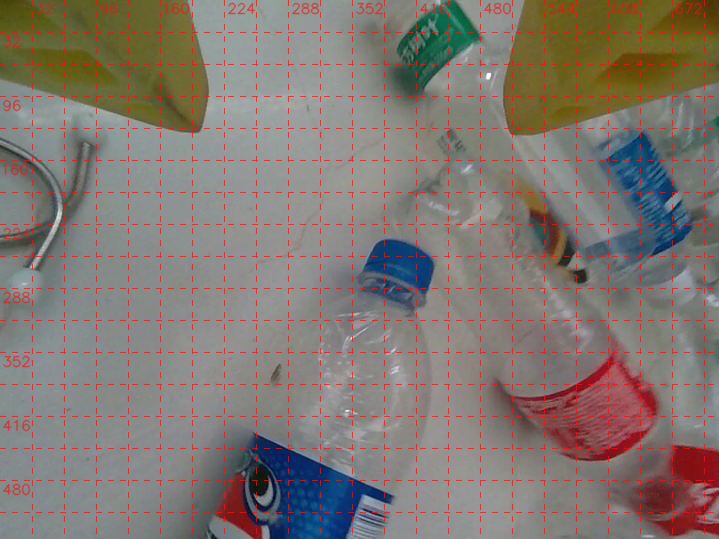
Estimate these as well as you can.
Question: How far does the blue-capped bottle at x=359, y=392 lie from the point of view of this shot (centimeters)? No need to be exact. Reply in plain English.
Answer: Looks like 16cm.

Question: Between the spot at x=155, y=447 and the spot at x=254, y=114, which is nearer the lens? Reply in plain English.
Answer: The spot at x=155, y=447 is nearer the lens.

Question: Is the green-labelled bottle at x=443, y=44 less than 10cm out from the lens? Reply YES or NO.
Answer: NO.

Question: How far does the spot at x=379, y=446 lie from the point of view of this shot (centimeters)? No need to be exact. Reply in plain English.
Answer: The spot at x=379, y=446 sits about 15cm away.

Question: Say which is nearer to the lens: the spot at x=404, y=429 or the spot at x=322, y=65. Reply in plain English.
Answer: The spot at x=404, y=429 sits closer.

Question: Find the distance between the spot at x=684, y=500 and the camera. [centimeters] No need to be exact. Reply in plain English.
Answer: 25cm or so.

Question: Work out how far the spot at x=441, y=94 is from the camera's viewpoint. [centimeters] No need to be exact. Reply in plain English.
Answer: I'd say 24cm.

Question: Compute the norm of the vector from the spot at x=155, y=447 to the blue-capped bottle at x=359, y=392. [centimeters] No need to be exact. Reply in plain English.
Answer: I'd say 8cm.

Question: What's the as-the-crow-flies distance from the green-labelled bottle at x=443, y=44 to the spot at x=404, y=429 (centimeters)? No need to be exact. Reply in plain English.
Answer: Just about 19cm.

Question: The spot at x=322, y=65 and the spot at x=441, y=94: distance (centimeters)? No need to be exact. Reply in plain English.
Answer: It comes to 7cm.

